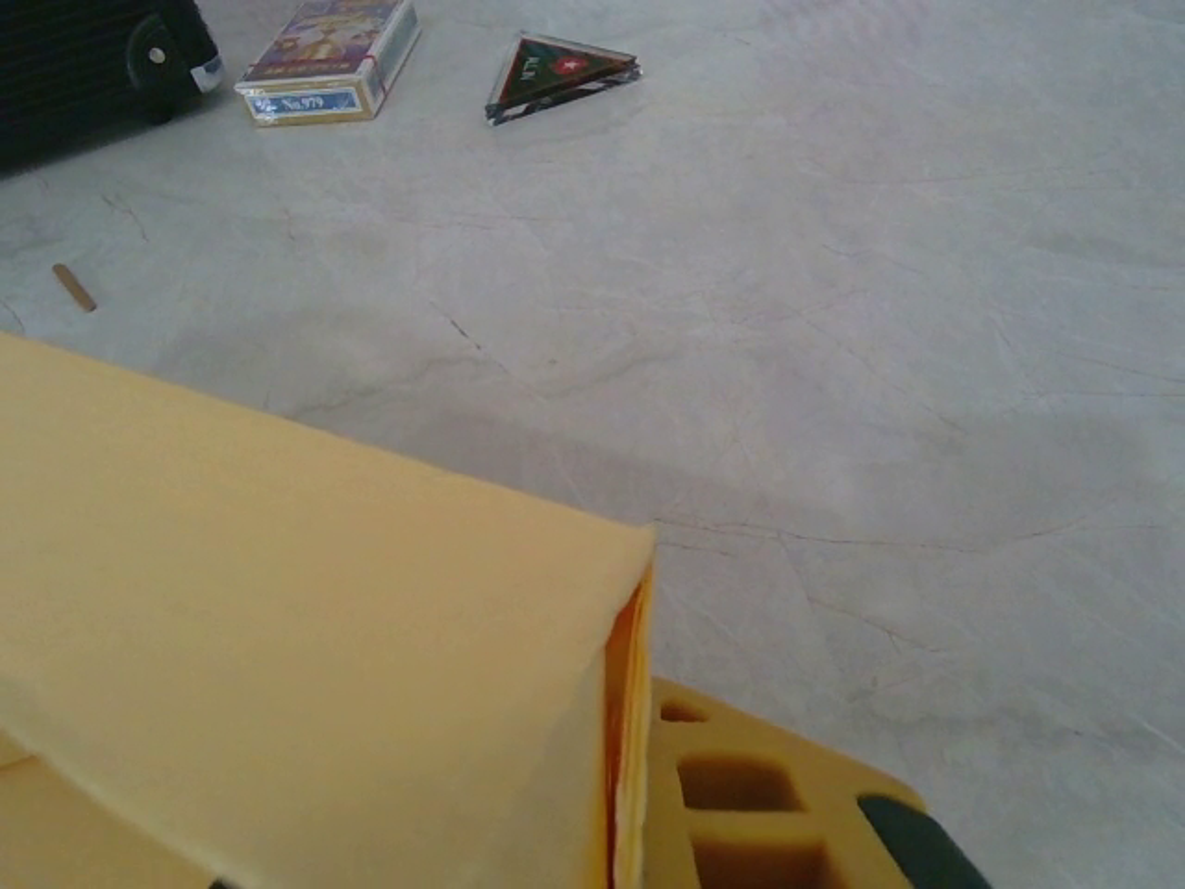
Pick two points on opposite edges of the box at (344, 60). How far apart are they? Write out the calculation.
Physical size ≈ 6.9 cm
Edge pixels: (253, 66), (406, 56)
Apparent size = √((406 - 253)² + (66 - 56)²) = 153 px
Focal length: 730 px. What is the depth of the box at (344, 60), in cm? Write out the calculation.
Distance = focal length · physical size / apparent size = 730 · 6.9 / 153 = 32.9 cm
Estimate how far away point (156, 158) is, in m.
0.322
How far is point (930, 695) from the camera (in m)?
0.145
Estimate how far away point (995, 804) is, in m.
0.132
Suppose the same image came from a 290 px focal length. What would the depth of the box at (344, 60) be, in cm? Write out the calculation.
Distance = focal length · physical size / apparent size = 290 · 6.9 / 153 = 13.1 cm
